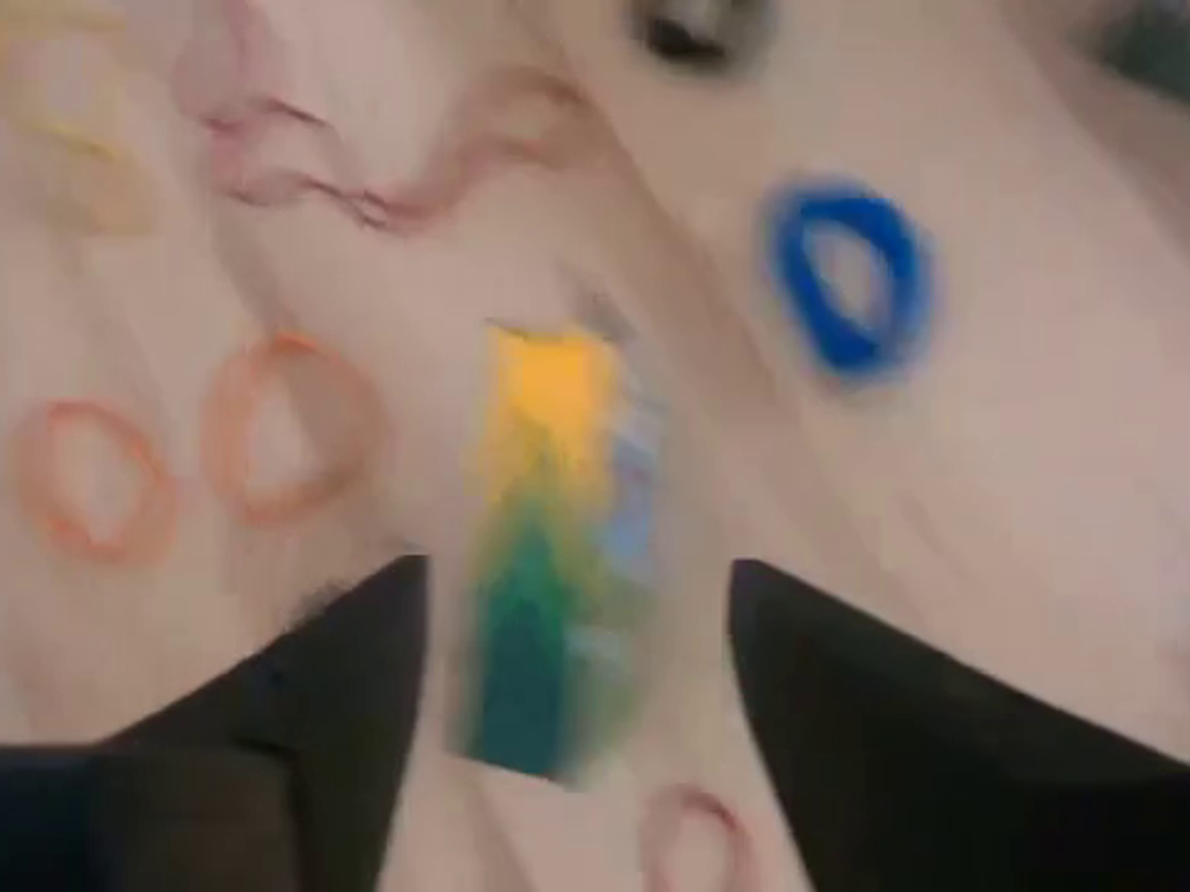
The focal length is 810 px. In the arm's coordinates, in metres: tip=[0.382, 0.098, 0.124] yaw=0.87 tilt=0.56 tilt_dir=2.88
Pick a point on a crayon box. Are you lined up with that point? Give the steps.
Crayon box: at (561, 546)
Going straight down, the gripper lands at: (670, 578)
Error right in the picture ≈ -0.015 m
Error up in the picture ≈ 0.007 m
Picture right, in the arm's axes = (cos(yaw), sin(yaw)) = (cos(0.87), sin(0.87)) = (0.645, 0.764)
Picture up, in the arm's axes = (-sin(yaw), cos(yaw)) = (-0.764, 0.645)
Move = error right × picture right + error up × picture up = -0.015 × (0.645, 0.764) + 0.007 × (-0.764, 0.645) = (-0.015, -0.007) m
Goal = tip + move = (0.382, 0.098) + (-0.015, -0.007) = (0.367, 0.091) m
Length of the move = √((-0.015)² + (-0.007)²) = 0.017 m
Lined up (within 0.02 m)? 0.017 < 0.02, so yes
